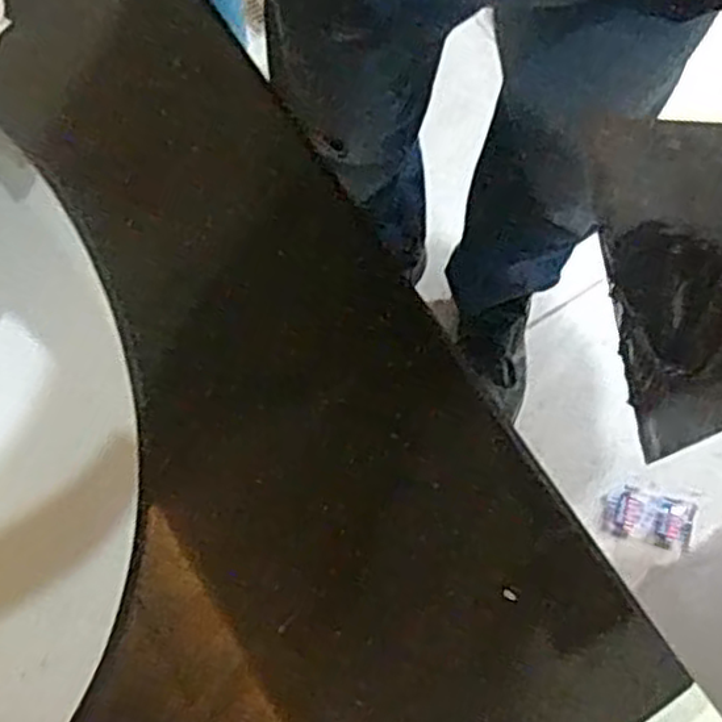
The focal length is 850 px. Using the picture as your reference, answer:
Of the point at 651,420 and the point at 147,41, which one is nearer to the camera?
the point at 651,420

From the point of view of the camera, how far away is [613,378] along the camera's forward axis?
49.80 inches

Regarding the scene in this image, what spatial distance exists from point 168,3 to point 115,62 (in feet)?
0.153

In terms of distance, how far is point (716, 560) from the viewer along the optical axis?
3.667 feet

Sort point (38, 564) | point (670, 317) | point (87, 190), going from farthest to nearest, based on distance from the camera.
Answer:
point (38, 564) > point (87, 190) > point (670, 317)

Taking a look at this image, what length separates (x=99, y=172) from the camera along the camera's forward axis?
0.444 m

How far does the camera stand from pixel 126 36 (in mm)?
456

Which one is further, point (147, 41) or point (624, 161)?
point (147, 41)

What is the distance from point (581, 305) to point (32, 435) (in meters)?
0.905

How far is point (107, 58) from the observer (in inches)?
17.75

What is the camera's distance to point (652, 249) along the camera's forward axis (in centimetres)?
27.0

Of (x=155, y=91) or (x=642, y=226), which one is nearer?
(x=642, y=226)

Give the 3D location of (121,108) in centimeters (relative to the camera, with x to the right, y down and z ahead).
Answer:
(-12.6, -13.3, 45.1)

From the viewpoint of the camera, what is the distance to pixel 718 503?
46.67 inches

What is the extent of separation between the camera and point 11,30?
0.454m

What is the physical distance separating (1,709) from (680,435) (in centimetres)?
41.3

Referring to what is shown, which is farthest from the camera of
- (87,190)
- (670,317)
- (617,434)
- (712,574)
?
(617,434)

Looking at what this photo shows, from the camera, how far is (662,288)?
26.9 cm

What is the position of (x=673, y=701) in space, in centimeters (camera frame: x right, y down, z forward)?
(12.9, 14.0, 35.1)

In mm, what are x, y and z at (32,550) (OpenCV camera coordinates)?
(-199, 114, 533)

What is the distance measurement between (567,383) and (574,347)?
0.055 metres

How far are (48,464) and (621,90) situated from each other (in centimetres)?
54.2

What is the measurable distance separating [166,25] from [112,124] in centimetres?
6.5
